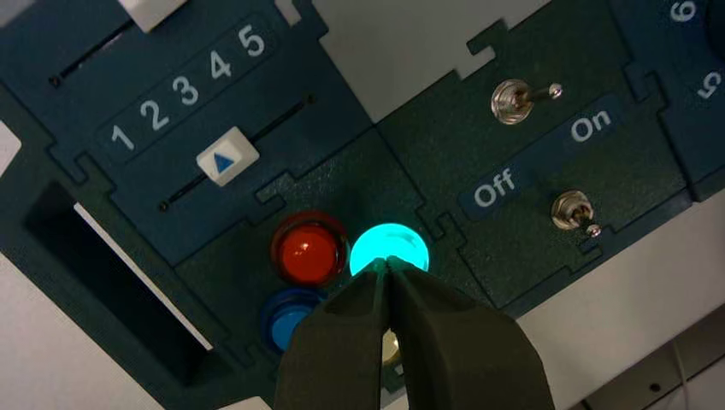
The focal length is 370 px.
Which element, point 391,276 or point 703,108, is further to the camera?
point 703,108

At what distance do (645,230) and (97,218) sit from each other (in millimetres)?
231

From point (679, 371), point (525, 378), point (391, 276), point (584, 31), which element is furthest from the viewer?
point (679, 371)

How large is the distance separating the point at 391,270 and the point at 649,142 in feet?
0.411

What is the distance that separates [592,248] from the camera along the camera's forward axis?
16.4cm

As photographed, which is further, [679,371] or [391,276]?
[679,371]

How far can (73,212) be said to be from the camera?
0.160 metres

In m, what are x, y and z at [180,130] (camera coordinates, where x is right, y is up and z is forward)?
(-0.067, 0.028, 0.137)

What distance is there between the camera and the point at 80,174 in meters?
0.138

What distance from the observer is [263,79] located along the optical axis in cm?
13.6

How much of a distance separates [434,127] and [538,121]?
0.043 meters

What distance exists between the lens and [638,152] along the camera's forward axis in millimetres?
155

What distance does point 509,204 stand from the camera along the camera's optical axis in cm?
15.6

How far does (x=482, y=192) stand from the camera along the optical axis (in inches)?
6.04

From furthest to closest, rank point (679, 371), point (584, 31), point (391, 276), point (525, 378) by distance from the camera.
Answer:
point (679, 371) > point (584, 31) > point (391, 276) > point (525, 378)

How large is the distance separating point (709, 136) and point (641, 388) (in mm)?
312

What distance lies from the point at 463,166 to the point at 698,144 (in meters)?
0.102

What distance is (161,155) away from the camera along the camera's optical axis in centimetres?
13.9

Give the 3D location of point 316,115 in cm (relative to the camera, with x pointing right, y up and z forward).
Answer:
(-1.7, 3.4, 14.1)

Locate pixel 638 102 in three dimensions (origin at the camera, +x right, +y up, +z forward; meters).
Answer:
(0.113, 0.043, 0.150)

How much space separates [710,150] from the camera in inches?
6.16

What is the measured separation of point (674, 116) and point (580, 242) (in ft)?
0.208
